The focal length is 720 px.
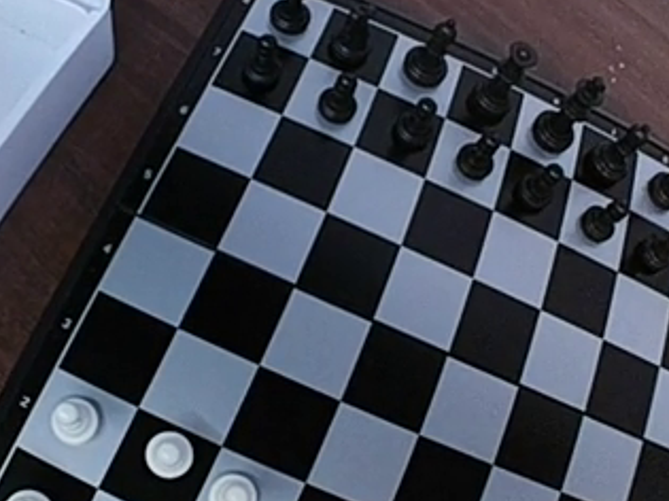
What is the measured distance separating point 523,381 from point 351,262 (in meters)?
0.081

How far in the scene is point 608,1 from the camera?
1.235ft

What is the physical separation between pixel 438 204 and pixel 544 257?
0.050 metres

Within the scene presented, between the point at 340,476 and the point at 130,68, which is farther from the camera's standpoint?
the point at 130,68

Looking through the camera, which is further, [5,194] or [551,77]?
[551,77]

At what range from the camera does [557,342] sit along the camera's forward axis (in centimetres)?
27.9

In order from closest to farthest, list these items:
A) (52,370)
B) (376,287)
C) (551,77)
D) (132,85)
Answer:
1. (52,370)
2. (376,287)
3. (132,85)
4. (551,77)

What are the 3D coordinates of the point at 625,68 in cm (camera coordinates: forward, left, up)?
(36.1, -15.9, 9.4)

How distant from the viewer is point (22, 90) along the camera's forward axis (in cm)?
27.8

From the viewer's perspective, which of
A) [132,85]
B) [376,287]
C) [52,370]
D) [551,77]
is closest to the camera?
[52,370]

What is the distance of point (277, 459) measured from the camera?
0.790 feet

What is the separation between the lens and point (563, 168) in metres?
0.308

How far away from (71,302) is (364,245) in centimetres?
11.0

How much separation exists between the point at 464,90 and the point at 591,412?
146mm

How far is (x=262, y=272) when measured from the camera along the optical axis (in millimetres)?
262

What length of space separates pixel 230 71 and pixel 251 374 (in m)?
0.124

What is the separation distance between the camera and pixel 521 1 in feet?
1.181

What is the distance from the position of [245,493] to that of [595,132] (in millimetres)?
220

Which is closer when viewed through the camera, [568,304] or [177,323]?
[177,323]

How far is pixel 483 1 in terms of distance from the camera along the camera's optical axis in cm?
35.4

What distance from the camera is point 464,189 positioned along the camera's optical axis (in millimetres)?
293

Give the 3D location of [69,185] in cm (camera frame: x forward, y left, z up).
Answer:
(27.3, 10.6, 2.6)

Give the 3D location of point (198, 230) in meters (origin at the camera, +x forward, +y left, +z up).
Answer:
(0.263, 0.050, 0.007)
